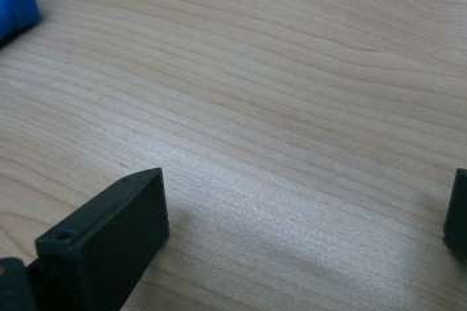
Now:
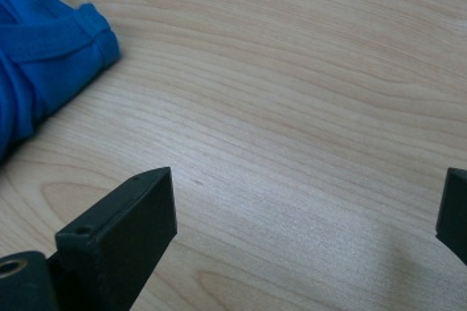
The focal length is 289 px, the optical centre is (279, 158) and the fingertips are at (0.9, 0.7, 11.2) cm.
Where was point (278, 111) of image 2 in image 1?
[227, 82]
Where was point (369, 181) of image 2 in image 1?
[331, 162]
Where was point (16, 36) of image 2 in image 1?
out of view
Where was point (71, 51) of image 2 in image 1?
out of view
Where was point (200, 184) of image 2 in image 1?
[125, 167]
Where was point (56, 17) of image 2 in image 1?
out of view
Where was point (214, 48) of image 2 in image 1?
[157, 11]
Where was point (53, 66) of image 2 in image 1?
out of view
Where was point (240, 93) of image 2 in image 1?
[183, 61]
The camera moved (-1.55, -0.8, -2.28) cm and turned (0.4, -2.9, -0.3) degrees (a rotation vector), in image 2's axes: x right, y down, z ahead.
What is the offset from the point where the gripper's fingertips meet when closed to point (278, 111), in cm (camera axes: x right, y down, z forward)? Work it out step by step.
Match in image 1: (227, 82)
Lens distortion: small
Without the rotation = (227, 82) rotated by (-0.4, 2.9, 0.3) degrees = (242, 85)
Shift in x = 242 - 278 = -36 px
Pixels from centre = 242 - 279 = -37 px
Depth = (focal length × move right - pixels from centre × move ahead) / shift = (289 × (-1.55) - (-37) × (-2.28)) / (-36) = (-447.95 - 84.36) / (-36) = -532.31 / (-36) = 14.8 cm
Right of the camera = (x - centre x) × depth / focal length = (278 - 279) × 14.8 / 289 = -0.1 cm
Down from the camera = (y - centre y) × depth / focal length = (111 - 158) × 14.8 / 289 = -2.4 cm
Offset = (right, down, depth) - fingertips = (-0.1, -2.4, 14.8) - (0.9, 0.7, 11.2) = (-1.0, -3.1, 3.6) cm
Between the fingers? no
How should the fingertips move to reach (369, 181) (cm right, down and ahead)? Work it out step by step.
Match in image 1: (331, 162)
Lens distortion: small
Without the rotation = (331, 162) rotated by (-0.4, 2.9, 0.3) degrees = (346, 164)
Shift in x = 346 - 369 = -23 px
Pixels from centre = 346 - 279 = 67 px
Depth = (focal length × move right - pixels from centre × move ahead) / shift = (289 × (-1.55) - 67 × (-2.28)) / (-23) = (-447.95 - (-152.76)) / (-23) = -295.19 / (-23) = 12.8 cm
Right of the camera = (x - centre x) × depth / focal length = (369 - 279) × 12.8 / 289 = 4.0 cm
Down from the camera = (y - centre y) × depth / focal length = (181 - 158) × 12.8 / 289 = 1.0 cm
Offset = (right, down, depth) - fingertips = (4.0, 1.0, 12.8) - (0.9, 0.7, 11.2) = (3.1, 0.3, 1.6) cm
Between the fingers? maybe
